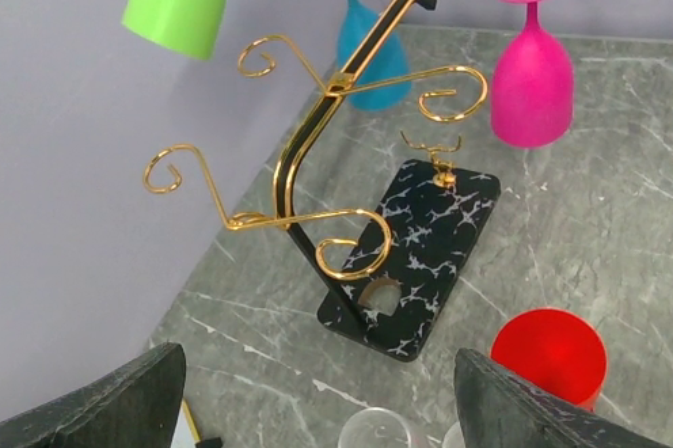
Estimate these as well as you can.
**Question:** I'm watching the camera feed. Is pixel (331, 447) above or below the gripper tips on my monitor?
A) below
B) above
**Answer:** A)

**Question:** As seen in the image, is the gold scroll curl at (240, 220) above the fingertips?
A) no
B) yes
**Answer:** B)

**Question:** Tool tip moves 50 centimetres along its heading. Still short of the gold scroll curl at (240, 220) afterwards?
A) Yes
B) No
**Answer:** B)

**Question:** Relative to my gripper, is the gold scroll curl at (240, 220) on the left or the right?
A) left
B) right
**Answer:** A)

